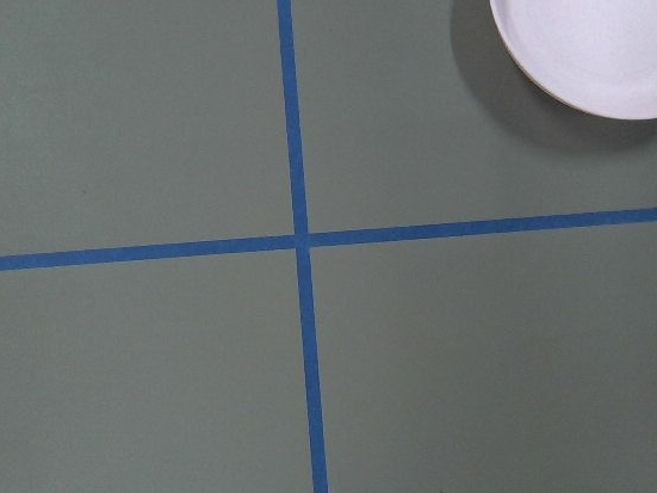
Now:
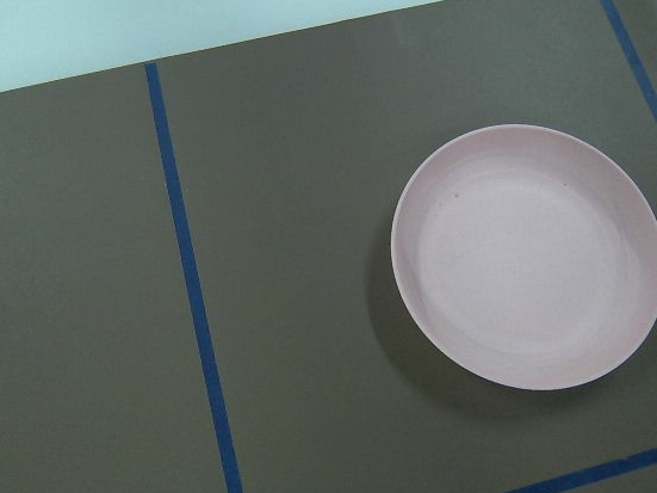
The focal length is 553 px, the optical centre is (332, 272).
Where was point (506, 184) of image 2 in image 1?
out of view
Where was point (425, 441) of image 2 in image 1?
[481, 156]
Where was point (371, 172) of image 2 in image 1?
out of view
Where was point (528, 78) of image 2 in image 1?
out of view
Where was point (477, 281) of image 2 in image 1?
[565, 16]
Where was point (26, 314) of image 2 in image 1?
out of view
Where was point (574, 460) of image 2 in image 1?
[617, 200]
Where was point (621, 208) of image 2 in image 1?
out of view
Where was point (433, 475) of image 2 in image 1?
[482, 188]
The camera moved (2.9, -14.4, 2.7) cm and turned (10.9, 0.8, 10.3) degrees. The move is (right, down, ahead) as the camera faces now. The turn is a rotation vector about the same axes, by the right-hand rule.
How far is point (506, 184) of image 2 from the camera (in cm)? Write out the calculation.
Same point in image 1: out of view, so can't triangulate
Depth by eye ≈ 43.8 cm
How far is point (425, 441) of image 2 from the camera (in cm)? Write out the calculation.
Same point in image 1: (481, 156)
Lens distortion: small
Without the rotation = (481, 156) rotated by (-10.9, -0.8, -10.3) degrees = (456, 239)
Shift in y = 239 - 441 = -202 px
Pixels from centre = 239 - 272 = -33 px
Depth = (focal length · move down - pixels from centre · move ahead) / shift = (553 · (-14.4) - (-33) · 2.7) / (-202) = (-7963.2 - (-89.1)) / (-202) = -7874.1 / (-202) = 39.0 cm
